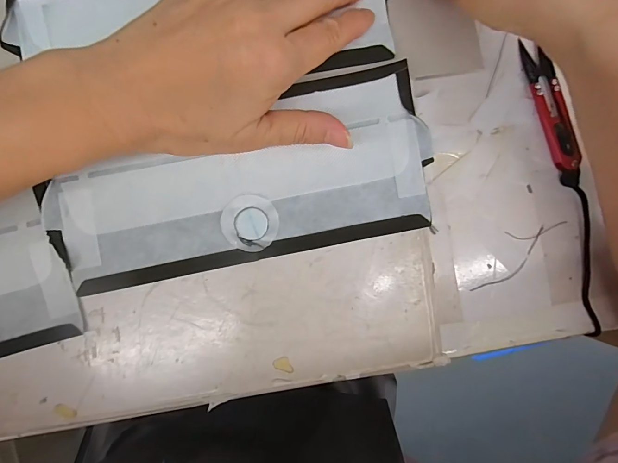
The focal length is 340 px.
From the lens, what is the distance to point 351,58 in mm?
222

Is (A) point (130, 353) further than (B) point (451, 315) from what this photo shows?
No

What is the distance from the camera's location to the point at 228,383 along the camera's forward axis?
22.5 cm

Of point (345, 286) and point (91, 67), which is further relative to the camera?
point (345, 286)

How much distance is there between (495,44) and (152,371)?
13.24 inches

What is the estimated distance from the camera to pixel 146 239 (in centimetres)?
22.2

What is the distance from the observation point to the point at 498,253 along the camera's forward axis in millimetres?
259

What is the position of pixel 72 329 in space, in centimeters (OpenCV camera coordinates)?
(-15.0, 6.2, 21.7)

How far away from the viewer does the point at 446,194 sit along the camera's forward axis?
25.8cm

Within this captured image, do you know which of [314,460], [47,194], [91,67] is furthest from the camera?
[314,460]

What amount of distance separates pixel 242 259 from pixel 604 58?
0.218m

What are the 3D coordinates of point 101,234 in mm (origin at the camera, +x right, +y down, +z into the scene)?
(-133, 2, 219)

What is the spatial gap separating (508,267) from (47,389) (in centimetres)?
32.9

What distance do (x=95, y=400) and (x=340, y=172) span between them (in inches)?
8.53

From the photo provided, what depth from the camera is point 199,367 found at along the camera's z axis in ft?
0.738

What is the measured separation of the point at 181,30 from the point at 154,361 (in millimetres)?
196

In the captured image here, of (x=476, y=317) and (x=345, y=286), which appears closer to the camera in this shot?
(x=345, y=286)

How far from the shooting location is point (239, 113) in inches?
7.11

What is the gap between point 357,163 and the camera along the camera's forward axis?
0.747 ft

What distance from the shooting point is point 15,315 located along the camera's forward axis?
0.706ft

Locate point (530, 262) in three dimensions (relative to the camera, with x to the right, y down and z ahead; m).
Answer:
(0.168, 0.024, 0.260)

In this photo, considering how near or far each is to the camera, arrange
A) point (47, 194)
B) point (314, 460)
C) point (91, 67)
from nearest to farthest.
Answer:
point (91, 67)
point (47, 194)
point (314, 460)
